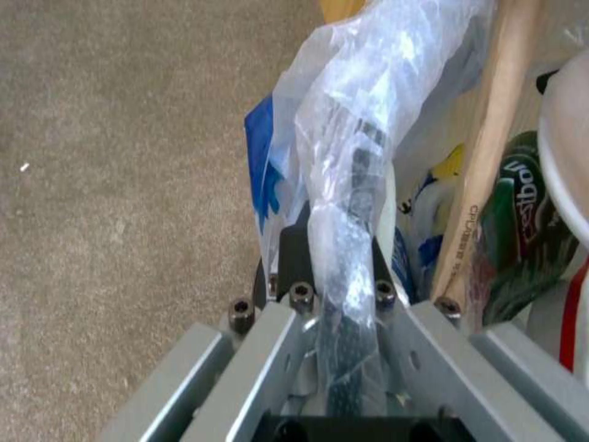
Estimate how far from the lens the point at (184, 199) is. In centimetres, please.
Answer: 44.4 centimetres
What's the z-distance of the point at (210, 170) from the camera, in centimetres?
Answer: 46.5 centimetres
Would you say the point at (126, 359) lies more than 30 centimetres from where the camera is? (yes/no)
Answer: yes
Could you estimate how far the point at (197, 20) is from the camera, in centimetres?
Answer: 54.0 centimetres
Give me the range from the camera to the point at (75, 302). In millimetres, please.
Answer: 379 millimetres
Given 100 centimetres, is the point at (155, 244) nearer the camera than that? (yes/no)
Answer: yes
